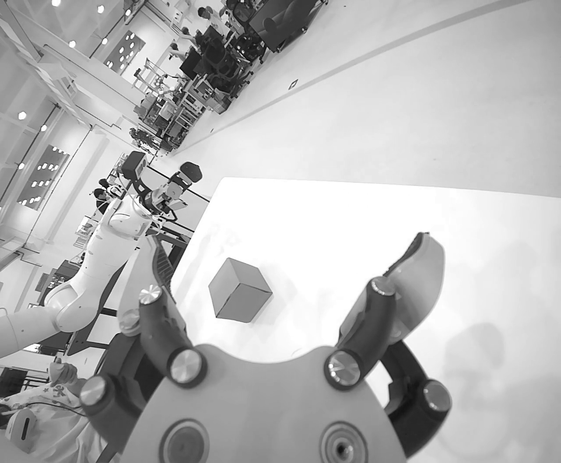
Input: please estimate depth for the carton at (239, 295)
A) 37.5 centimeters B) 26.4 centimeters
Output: A)
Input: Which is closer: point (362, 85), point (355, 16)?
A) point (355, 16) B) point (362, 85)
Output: B)
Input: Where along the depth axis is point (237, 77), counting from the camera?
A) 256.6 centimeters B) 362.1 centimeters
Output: B)
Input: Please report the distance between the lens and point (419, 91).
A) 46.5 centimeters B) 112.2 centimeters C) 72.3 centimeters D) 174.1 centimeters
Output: B)
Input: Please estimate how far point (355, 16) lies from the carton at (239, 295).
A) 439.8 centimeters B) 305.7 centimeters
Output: B)
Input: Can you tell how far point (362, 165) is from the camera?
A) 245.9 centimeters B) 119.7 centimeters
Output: B)
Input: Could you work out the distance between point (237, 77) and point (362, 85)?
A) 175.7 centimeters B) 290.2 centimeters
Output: B)
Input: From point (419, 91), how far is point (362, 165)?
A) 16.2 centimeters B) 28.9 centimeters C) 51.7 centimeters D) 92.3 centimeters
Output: C)
